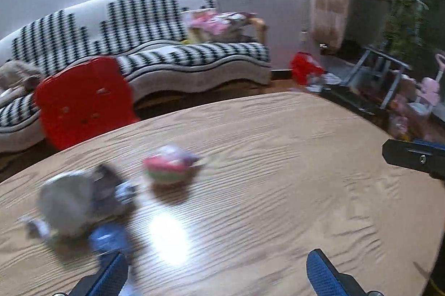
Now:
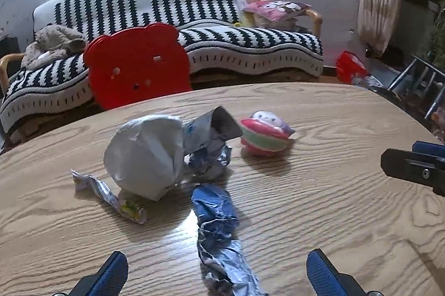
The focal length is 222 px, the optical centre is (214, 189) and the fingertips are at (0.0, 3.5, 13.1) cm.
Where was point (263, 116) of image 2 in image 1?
[164, 150]
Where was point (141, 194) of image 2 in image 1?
[65, 233]
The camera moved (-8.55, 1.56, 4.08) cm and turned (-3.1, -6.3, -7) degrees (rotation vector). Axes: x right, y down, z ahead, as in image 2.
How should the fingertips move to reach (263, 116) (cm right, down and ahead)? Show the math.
In image 1: (164, 150)
Lens distortion: small
Corrected for the turn = (164, 150) rotated by (3.1, 6.3, 7) degrees = (194, 134)
Disparity in x = 194 - 263 = -69 px
Pixels from centre = 194 - 214 = -20 px
Depth = (focal length × move right - pixels from centre × move ahead) / disparity = (222 × (-8.55) - (-20) × 4.08) / (-69) = (-1898.1 - (-81.6)) / (-69) = -1816.5 / (-69) = 26.3 cm
Right of the camera ≈ 6.1 cm
Down from the camera ≈ -9.1 cm
From the fingertips = (right, down, depth) - fingertips = (6.1, -9.1, 26.3) - (0.0, 3.5, 13.1) = (6.1, -12.6, 13.2) cm
Is that point where the fingertips would close? no
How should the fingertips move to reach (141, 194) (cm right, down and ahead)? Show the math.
In image 1: (65, 233)
Lens distortion: too large to triangulate
Depth ≈ 18.5 cm
Right of the camera ≈ -6.3 cm
Down from the camera ≈ 0.4 cm
From the fingertips = (right, down, depth) - fingertips = (-6.3, 0.4, 18.5) - (0.0, 3.5, 13.1) = (-6.3, -3.1, 5.4) cm
Is that point where the fingertips would close? no
